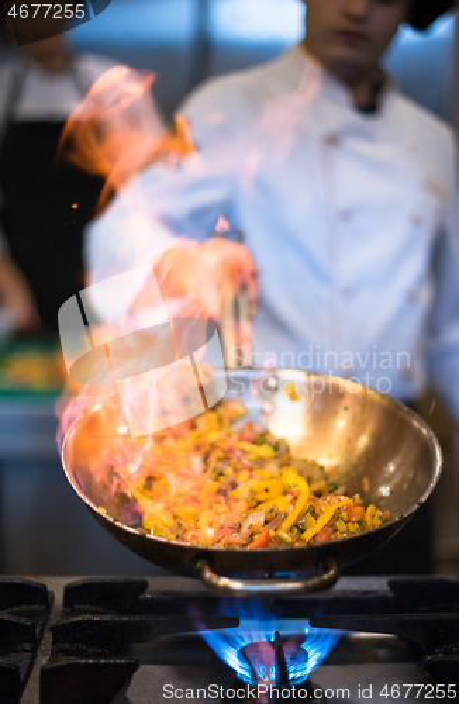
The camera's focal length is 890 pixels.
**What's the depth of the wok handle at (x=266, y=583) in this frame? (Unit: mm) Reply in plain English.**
It's 686 mm away.

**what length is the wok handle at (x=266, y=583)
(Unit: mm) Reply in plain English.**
Approximately 102 mm.

